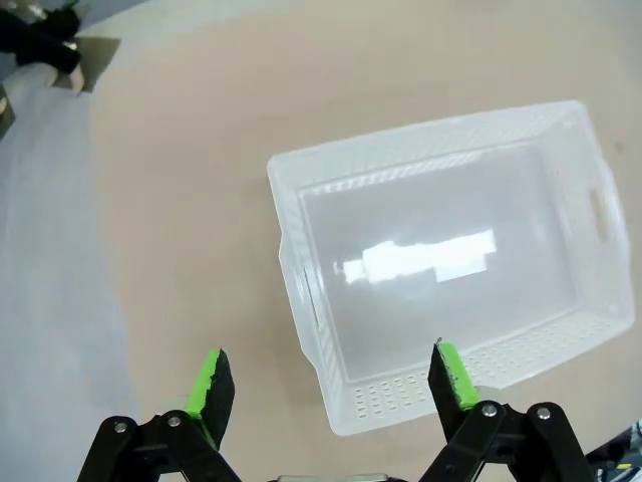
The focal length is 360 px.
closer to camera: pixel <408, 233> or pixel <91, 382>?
Pixel <408, 233>
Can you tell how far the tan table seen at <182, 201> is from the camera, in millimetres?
Roughly 336 mm
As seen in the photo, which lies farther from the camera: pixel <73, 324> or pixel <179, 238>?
Pixel <73, 324>
